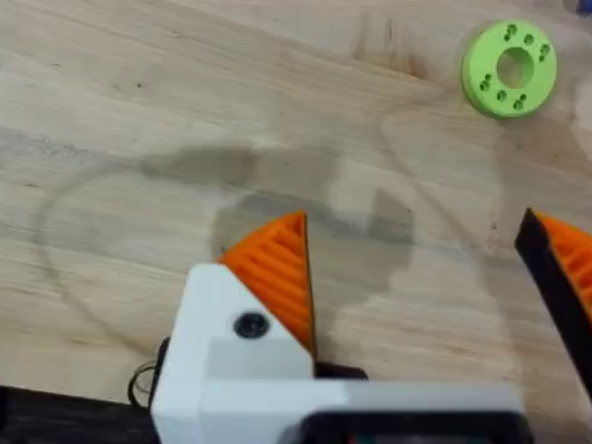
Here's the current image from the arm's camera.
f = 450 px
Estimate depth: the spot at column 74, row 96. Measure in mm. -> 393
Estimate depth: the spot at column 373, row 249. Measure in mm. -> 433
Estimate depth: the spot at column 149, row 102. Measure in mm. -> 401
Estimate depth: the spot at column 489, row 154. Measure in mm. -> 443
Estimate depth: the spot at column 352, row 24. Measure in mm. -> 421
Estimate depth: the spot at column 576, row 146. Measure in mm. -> 454
